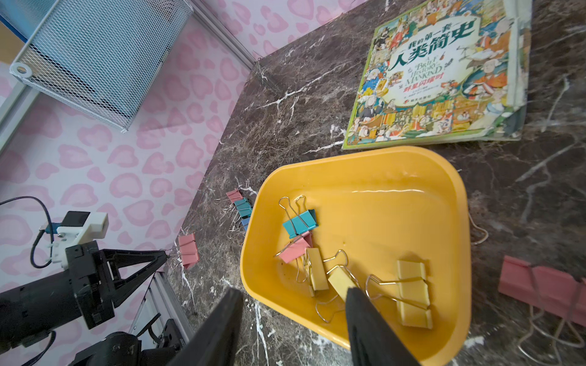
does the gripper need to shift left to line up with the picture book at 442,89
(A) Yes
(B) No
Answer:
B
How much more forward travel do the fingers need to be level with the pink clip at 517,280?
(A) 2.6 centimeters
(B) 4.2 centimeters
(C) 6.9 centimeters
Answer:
B
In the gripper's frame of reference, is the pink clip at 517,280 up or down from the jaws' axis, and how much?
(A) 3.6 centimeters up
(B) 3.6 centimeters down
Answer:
B
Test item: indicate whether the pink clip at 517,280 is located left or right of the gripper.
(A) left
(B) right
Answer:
B
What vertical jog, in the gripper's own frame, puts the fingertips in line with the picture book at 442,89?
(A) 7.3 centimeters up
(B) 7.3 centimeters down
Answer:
A
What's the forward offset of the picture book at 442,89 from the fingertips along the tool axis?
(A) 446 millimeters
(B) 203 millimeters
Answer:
B
